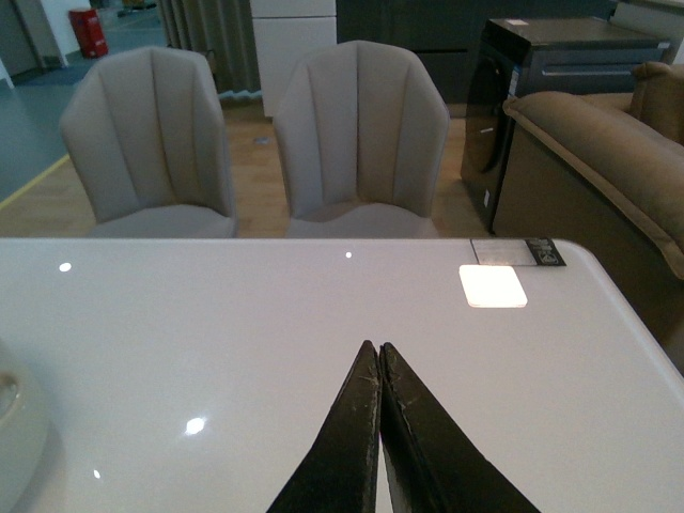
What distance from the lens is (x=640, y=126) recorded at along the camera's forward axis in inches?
49.01

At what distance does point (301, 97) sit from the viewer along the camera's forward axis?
3.674ft

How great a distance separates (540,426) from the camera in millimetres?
452

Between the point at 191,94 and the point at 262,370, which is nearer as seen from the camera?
the point at 262,370

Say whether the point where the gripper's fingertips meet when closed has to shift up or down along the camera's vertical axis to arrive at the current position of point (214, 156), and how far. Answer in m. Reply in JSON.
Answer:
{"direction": "up", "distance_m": 0.324}

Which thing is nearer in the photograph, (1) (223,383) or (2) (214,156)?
(1) (223,383)

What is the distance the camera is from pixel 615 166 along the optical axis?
1.06m

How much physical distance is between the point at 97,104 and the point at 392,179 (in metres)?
0.85

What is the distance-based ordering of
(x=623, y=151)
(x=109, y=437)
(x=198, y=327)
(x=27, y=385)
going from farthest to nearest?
(x=623, y=151), (x=198, y=327), (x=109, y=437), (x=27, y=385)

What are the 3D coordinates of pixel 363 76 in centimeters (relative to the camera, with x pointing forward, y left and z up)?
(113.8, -5.8, 49.7)

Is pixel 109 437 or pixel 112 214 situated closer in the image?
pixel 109 437

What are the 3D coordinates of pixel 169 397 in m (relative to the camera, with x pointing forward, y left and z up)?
(0.478, 0.195, -0.153)

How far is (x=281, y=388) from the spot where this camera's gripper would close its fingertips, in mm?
411

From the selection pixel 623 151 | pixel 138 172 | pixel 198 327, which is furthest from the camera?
pixel 138 172

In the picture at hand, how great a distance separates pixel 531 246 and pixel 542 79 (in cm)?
123.8

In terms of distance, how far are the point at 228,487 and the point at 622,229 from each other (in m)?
1.07

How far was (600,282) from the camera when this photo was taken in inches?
25.29

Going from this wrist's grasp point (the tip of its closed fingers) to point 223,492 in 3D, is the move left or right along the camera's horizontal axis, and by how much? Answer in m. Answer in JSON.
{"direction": "left", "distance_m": 0.118}

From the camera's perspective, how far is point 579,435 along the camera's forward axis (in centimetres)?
44.4

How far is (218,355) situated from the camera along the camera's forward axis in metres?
0.53

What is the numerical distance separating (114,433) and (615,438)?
0.52m

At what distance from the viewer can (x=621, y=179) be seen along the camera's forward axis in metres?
1.03

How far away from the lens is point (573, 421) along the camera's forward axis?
45.8 cm

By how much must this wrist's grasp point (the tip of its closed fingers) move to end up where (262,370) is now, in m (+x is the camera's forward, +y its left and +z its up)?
(0.406, 0.103, -0.107)

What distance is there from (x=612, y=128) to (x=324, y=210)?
0.84m

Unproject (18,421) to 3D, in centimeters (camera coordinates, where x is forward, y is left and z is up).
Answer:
(34.2, 26.2, -13.0)

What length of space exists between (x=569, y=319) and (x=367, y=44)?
883 mm
